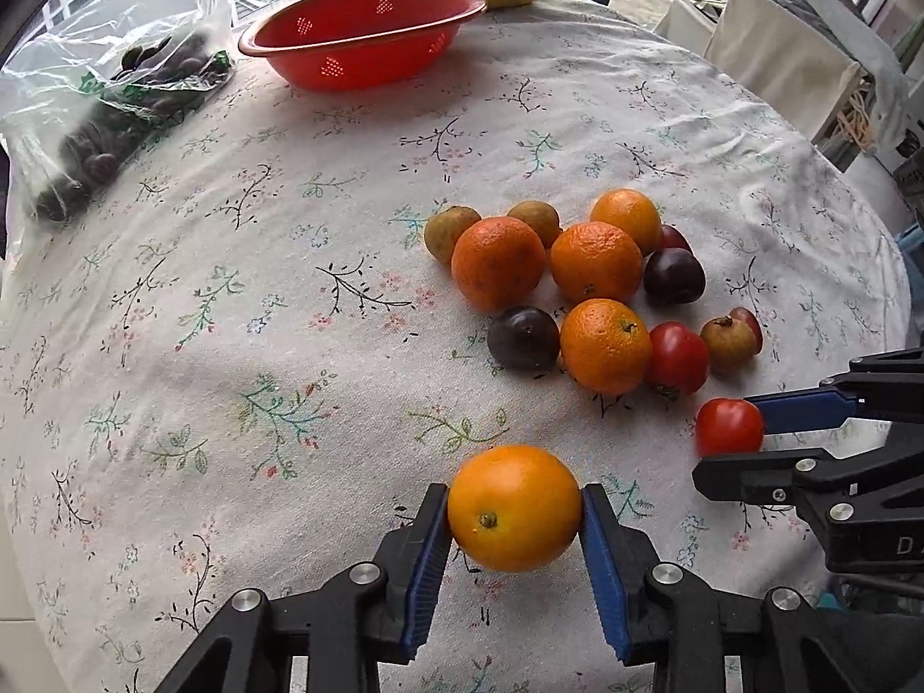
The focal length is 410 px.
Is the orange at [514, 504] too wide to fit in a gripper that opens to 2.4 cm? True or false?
True.

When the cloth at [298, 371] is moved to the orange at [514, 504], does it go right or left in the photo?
right

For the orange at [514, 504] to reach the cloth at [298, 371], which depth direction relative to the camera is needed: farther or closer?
farther

